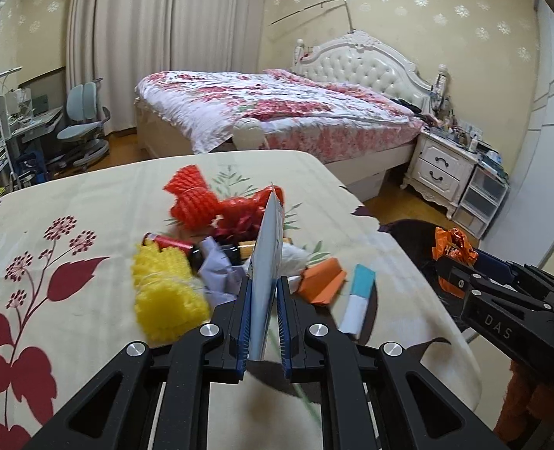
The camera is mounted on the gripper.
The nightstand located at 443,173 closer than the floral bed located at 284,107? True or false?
False.
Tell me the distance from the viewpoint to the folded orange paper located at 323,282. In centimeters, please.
20.9 centimeters from the camera.
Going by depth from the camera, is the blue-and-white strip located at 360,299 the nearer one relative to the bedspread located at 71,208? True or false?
True.
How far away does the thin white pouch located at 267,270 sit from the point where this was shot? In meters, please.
The depth is 0.108 meters.
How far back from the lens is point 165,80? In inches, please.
Point 165,80 sits about 56.0 inches away.
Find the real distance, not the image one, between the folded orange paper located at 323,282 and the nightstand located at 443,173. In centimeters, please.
The distance is about 187.9 centimeters.
